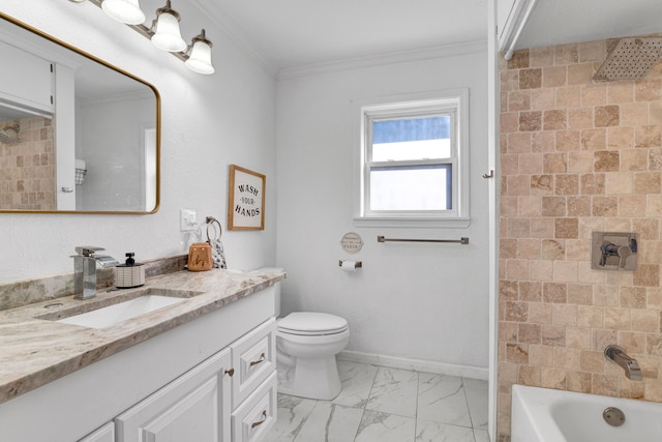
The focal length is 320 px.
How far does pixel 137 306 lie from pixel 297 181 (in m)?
1.67

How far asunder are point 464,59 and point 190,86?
1859 mm

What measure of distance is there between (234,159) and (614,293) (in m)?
2.15

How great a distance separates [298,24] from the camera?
6.82 feet

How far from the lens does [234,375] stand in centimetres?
121

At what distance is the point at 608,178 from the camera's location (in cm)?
135

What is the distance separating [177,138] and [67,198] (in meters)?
0.63

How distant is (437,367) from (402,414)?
610 mm

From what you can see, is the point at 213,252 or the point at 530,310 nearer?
the point at 530,310

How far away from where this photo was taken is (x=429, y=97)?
2367mm

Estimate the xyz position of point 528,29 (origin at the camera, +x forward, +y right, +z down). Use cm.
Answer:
(127, 78, -76)

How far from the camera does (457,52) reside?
7.54 ft

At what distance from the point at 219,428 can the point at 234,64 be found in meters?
2.08

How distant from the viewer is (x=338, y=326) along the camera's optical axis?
6.82 ft

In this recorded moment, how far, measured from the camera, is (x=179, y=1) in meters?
1.68

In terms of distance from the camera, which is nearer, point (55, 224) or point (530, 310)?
point (55, 224)

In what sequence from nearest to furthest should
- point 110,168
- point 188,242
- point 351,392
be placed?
point 110,168
point 188,242
point 351,392

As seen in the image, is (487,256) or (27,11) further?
(487,256)

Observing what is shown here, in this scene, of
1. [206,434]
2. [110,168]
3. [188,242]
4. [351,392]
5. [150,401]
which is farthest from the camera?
[351,392]

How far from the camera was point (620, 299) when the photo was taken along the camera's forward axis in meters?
1.34

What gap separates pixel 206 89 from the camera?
1887 mm

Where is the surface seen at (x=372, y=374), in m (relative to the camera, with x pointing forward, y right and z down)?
(2.36, 0.31, 1.13)

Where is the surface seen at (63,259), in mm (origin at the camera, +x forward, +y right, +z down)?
(1174, -979, 140)
